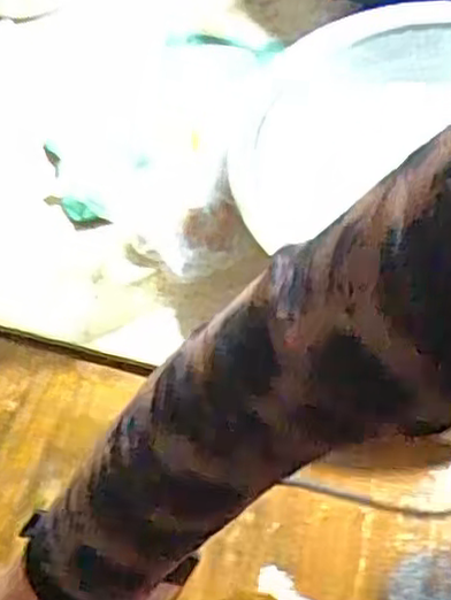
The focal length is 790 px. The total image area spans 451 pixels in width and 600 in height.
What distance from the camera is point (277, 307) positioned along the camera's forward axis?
31.9cm

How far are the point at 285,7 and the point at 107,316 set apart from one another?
43.2 centimetres

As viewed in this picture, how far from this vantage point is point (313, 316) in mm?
301

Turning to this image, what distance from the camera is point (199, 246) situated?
26.01 inches

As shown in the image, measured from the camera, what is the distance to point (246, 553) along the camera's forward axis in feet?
1.867

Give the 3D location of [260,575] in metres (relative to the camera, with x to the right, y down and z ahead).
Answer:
(0.025, 0.201, 0.559)

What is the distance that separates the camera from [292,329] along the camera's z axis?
1.011 feet

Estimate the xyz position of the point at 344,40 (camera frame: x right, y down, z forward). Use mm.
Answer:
(103, -223, 716)

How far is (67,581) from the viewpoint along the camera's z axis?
412mm

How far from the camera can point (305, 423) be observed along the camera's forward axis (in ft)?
1.076

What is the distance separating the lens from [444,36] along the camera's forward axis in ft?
2.344

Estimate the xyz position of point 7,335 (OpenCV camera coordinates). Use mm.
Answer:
(-194, 32, 697)

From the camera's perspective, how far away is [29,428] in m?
0.645
